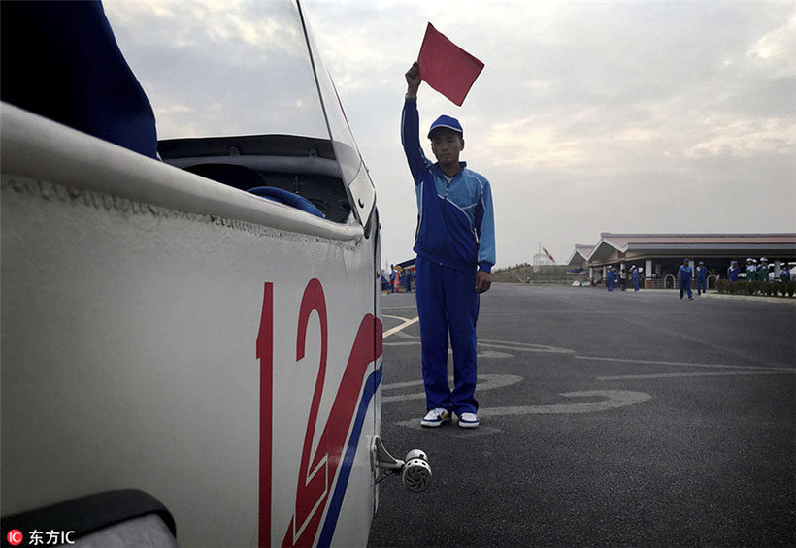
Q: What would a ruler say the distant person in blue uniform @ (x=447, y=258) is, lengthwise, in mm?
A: About 2082 mm.
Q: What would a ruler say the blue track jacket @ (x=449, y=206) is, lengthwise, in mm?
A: About 1063 mm.
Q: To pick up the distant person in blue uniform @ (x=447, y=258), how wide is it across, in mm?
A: About 435 mm.
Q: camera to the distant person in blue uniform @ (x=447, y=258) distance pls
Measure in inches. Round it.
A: About 168 in.
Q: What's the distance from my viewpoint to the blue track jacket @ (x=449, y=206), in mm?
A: About 4277 mm.
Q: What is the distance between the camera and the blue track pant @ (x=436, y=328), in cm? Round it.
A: About 430 cm.
